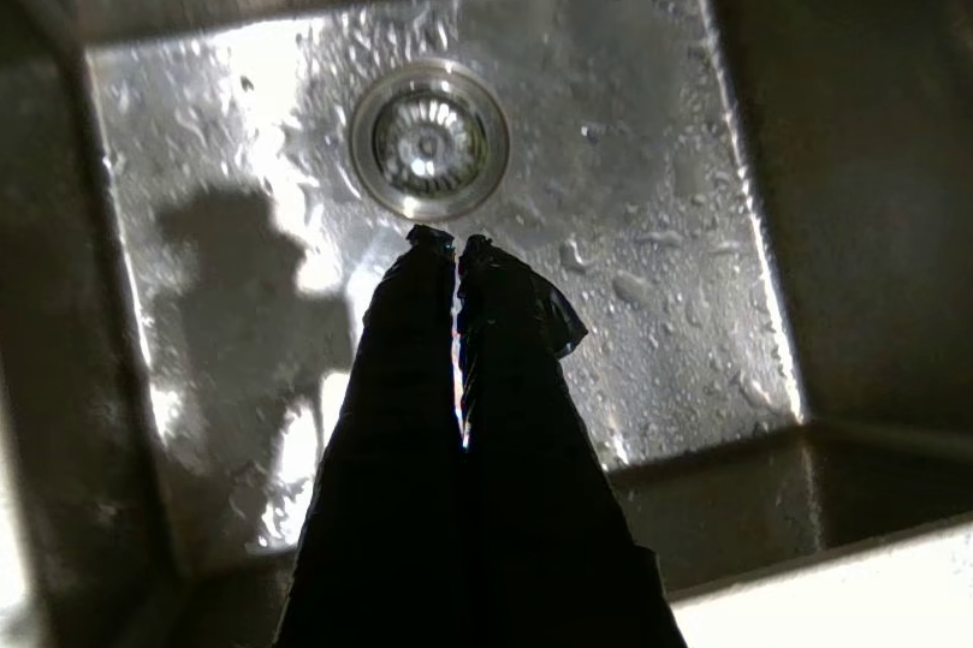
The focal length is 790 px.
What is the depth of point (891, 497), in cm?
46.8
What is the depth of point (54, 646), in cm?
33.6
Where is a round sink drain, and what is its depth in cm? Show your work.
Location: (427, 124)
Edges: (399, 68), (458, 215)
Apparent size = √((458 − 399)² + (215 − 68)²) = 158 px
True size ≈ 11.7 cm
Distance from the camera = focal length × true size ÷ apparent size = 790 × 11.7 ÷ 158 = 58.5 cm
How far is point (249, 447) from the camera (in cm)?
55.4
